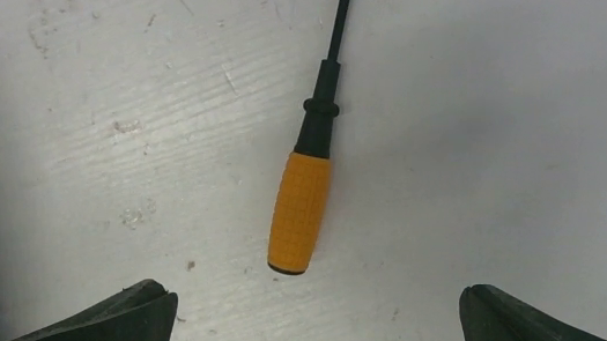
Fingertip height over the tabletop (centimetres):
9.8
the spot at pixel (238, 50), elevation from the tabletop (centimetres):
0.0
